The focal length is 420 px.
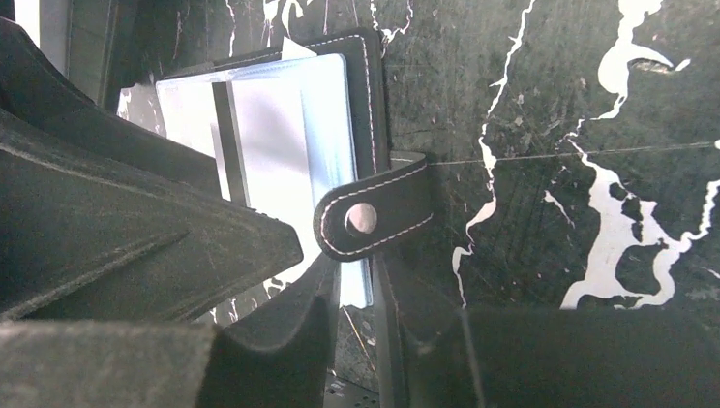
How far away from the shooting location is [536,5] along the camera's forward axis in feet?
0.326

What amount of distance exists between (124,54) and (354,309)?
0.184m

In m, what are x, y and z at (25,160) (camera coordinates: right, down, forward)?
(-0.076, -0.010, 0.094)

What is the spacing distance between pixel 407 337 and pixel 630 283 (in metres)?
0.064

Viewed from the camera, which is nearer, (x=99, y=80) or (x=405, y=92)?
(x=405, y=92)

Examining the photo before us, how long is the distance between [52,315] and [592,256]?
137 mm

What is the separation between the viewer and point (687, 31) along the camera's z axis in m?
0.082

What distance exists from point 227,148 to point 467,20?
129mm

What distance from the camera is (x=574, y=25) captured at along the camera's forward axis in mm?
95

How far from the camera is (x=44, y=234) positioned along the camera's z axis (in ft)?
0.326

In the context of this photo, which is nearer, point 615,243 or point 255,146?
point 615,243

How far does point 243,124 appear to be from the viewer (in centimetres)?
18.6

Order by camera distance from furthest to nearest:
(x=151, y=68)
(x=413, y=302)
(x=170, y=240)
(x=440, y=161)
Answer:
(x=151, y=68) > (x=440, y=161) > (x=170, y=240) > (x=413, y=302)

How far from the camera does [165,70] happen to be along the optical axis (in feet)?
0.793

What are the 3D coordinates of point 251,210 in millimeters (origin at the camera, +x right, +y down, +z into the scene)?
(-32, 2, 125)

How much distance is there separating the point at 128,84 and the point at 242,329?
0.260 metres

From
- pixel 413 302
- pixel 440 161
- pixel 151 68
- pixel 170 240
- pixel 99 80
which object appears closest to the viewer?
pixel 413 302

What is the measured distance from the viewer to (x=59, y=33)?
0.199 meters

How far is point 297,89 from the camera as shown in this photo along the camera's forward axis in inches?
6.14

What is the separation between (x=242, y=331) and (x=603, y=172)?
0.291 ft

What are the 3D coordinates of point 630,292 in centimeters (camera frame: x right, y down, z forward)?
(6.8, 2.2, 10.4)

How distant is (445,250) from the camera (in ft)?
0.461

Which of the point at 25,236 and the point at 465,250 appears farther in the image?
the point at 465,250
